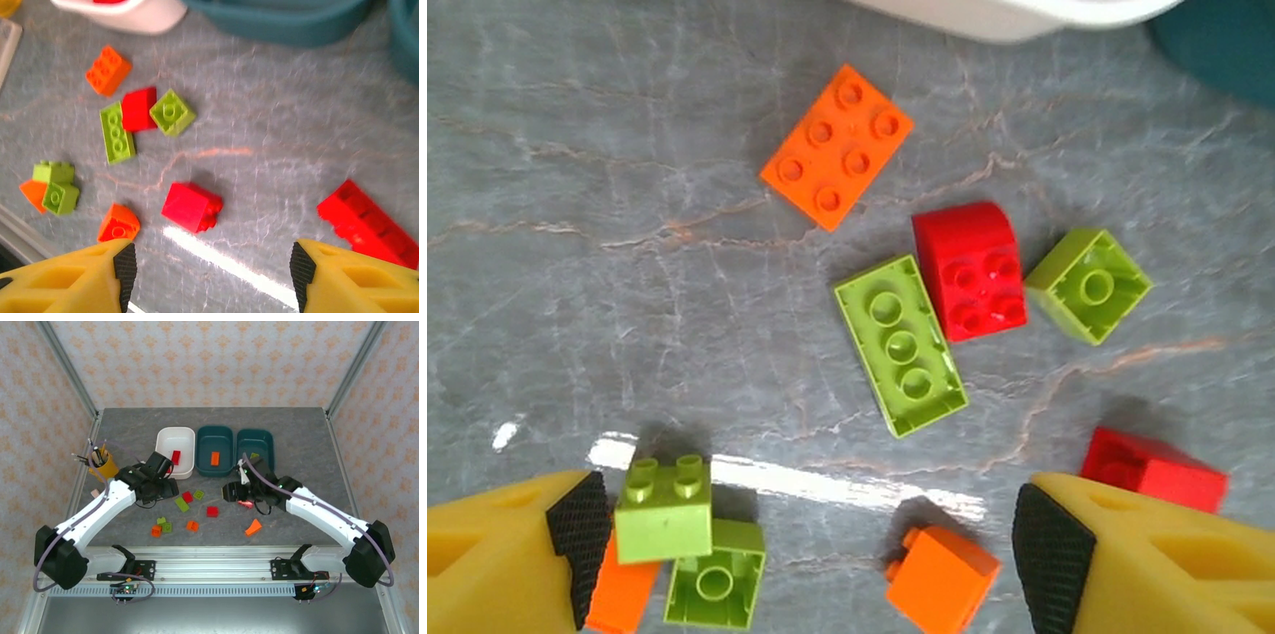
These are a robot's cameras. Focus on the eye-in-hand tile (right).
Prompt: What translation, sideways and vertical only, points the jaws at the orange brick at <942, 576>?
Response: Translate 0.051 meters right and 0.122 meters down.

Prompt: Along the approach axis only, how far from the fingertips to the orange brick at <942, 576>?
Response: 0.079 meters ahead.

